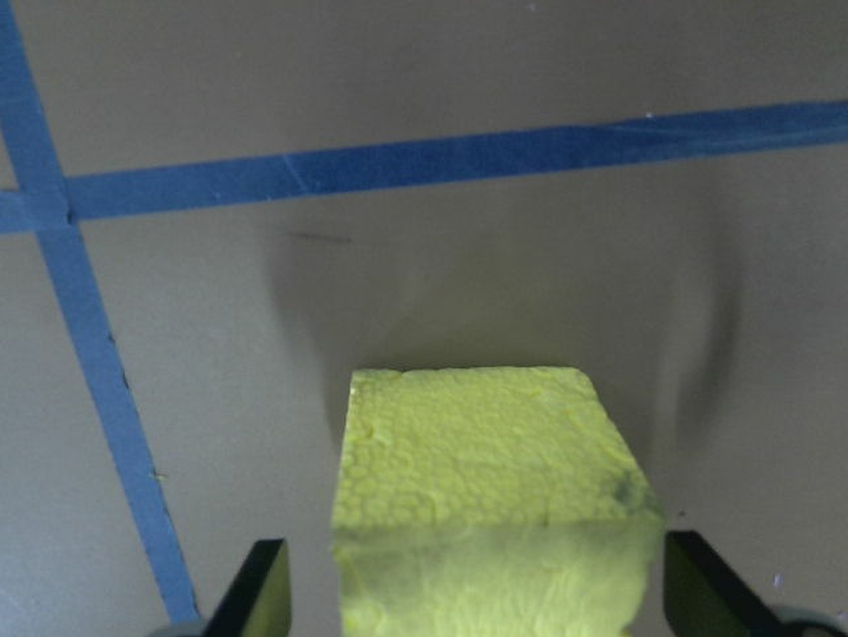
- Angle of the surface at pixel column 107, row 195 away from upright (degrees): 90
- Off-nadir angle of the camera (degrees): 24
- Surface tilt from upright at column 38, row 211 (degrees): 90
